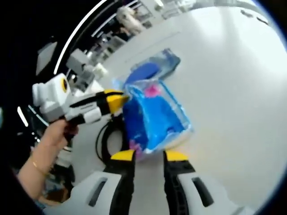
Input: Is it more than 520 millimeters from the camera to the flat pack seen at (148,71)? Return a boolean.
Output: False
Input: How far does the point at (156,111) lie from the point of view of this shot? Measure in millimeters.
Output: It's 153 millimeters away.
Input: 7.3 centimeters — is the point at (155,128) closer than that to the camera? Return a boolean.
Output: False
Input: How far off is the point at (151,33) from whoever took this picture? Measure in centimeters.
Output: It's roughly 48.0 centimeters from the lens.
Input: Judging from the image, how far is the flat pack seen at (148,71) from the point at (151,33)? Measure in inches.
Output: I'd say 18.9 inches.
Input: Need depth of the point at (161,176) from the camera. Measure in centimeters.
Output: Estimated at 11.1 centimeters.
